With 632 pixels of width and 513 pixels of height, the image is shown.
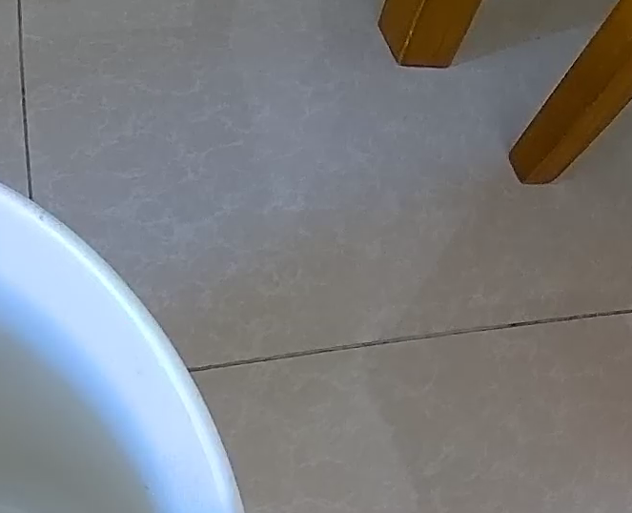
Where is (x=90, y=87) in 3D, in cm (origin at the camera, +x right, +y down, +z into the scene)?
(-13.6, -11.1, 42.4)

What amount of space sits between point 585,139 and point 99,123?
29.2cm

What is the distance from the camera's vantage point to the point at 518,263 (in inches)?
16.71

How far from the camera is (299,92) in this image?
0.456 metres

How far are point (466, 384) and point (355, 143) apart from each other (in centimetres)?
16.4

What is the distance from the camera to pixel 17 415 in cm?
18.3

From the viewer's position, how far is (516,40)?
0.545 meters

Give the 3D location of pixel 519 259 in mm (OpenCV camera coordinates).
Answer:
(124, -2, 426)

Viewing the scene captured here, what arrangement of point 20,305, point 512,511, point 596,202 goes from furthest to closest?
point 596,202, point 512,511, point 20,305

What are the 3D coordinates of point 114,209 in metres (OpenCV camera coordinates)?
(-0.108, -0.028, 0.380)

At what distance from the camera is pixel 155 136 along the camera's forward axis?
0.412m

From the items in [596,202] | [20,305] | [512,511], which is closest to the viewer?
[20,305]

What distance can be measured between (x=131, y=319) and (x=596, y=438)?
1.073 feet

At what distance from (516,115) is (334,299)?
21.7 cm

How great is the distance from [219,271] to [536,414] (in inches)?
7.47

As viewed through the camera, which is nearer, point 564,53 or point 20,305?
point 20,305

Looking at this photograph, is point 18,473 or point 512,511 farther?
point 512,511

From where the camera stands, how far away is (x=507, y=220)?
0.440 meters

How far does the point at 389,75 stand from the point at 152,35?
0.161 meters

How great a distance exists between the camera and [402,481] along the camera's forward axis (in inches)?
13.40

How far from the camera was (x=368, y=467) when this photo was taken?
13.37 inches

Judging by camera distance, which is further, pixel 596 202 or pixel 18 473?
pixel 596 202

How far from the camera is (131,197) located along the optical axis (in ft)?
1.267
